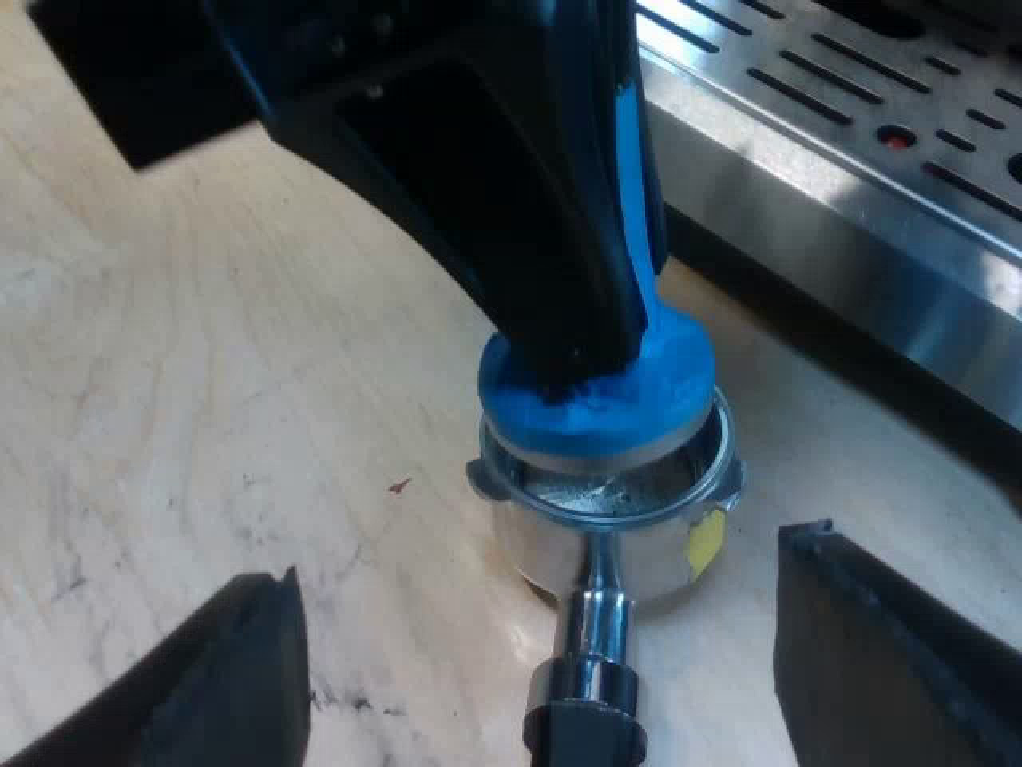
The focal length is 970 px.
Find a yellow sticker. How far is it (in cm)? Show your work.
Position in the image: (705, 544)
Opposite edges: (688, 560), (724, 517)
Size in the image = √((724 - 688)² + (560 - 517)²) = 56 px
Real size ≈ 1.3 cm
Distance = focal length × real size / size in the image = 970 × 1.3 / 56 = 22.5 cm
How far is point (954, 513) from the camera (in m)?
0.260
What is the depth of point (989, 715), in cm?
7.2
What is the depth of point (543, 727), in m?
0.197
